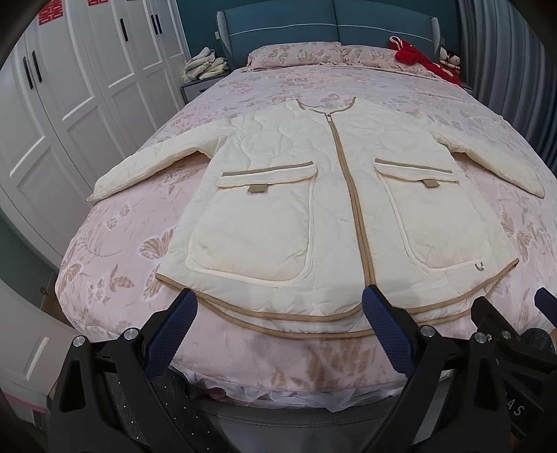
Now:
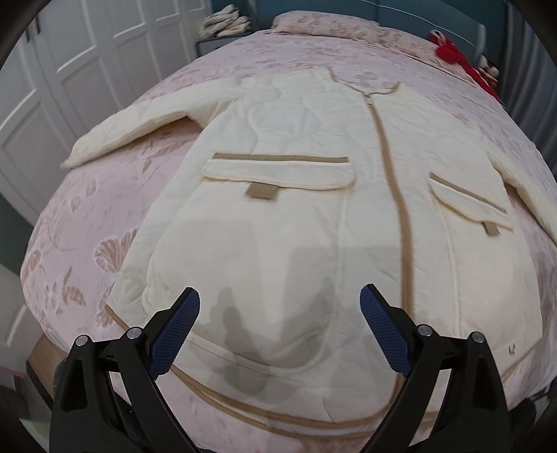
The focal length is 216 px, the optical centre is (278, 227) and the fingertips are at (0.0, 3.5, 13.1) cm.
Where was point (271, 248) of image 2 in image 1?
[267, 216]
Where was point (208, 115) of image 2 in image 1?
[213, 149]
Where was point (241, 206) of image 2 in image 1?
[246, 198]
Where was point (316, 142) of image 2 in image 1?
[290, 156]
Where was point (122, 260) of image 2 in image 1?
[164, 248]
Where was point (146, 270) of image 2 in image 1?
[187, 244]
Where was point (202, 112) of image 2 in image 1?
[208, 146]
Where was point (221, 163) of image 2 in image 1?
[229, 177]
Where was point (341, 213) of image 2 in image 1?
[309, 192]
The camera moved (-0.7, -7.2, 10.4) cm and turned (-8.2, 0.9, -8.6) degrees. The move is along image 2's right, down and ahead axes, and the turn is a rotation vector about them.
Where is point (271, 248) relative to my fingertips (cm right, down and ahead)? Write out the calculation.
Match in image 1: (267, 216)
Lens distortion: small
Corrected for the turn = (267, 216) rotated by (8.2, -0.9, 8.6) degrees = (268, 183)
Parallax in y = 183 - 248 = -65 px
Pixels from centre = 183 - 227 = -44 px
Depth = (focal length * move down - pixels from centre * move ahead) / parallax = (216 * (-7.2) - (-44) * 10.4) / (-65) = (-1555.2 - (-457.6)) / (-65) = -1097.6 / (-65) = 16.9 cm
Right of the camera = (x - centre x) * depth / focal length = (271 - 278) * 16.9 / 216 = -0.5 cm
Down from the camera = (y - centre y) * depth / focal length = (248 - 227) * 16.9 / 216 = 1.6 cm
From the fingertips = (right, down, depth) - fingertips = (-0.5, 1.6, 16.9) - (0.0, 3.5, 13.1) = (-0.5, -1.9, 3.8) cm
Between the fingers? no
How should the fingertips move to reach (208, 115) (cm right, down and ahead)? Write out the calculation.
Match in image 1: (213, 149)
Lens distortion: too large to triangulate
Estimated depth ≈ 27.1 cm
Right of the camera ≈ -10.2 cm
Down from the camera ≈ -16.2 cm
From the fingertips = (right, down, depth) - fingertips = (-10.2, -16.2, 27.1) - (0.0, 3.5, 13.1) = (-10.2, -19.7, 14.0) cm
Between the fingers? no
